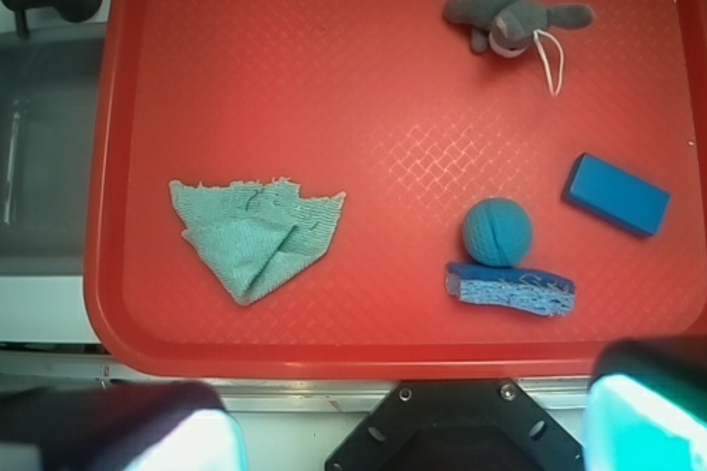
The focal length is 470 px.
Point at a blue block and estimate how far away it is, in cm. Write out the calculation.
Pixel: (617, 193)
Opposite edges: (571, 173), (664, 219)
Span in pixels = √((664 − 571)² + (219 − 173)²) = 104 px
Real span ≈ 6.5 cm
Distance = focal length × real span ÷ span in pixels = 470 × 6.5 ÷ 104 = 29.4 cm
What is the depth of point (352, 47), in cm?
31.2
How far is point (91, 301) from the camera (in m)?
0.285
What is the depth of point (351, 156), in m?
0.305
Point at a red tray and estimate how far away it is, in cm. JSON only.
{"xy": [127, 88], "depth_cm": 30.6}
